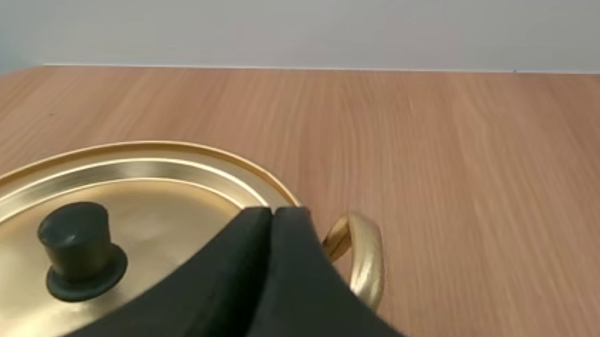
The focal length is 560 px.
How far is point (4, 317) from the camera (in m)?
0.188
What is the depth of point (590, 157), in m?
0.385
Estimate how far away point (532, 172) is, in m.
0.371
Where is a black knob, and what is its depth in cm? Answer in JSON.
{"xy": [74, 233], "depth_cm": 18.4}
